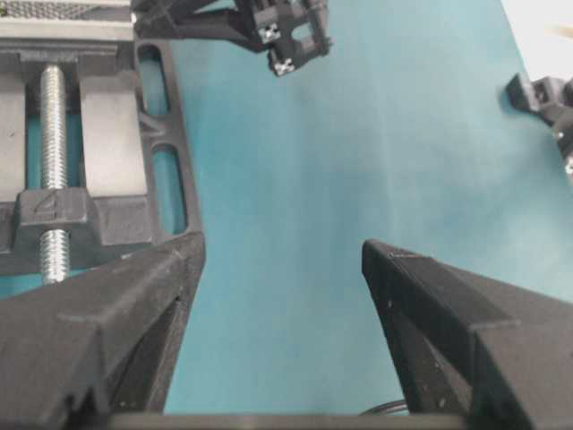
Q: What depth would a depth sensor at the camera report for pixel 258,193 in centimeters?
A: 39.1 centimetres
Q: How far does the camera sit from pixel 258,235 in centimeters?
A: 37.5 centimetres
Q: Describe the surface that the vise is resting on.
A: A flat, smooth teal surface.
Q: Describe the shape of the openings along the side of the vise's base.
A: They are elongated slots with rounded ends.
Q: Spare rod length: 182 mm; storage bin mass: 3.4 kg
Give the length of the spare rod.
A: 182 mm
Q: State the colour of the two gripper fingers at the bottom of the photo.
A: The gripper fingers are dark grey.
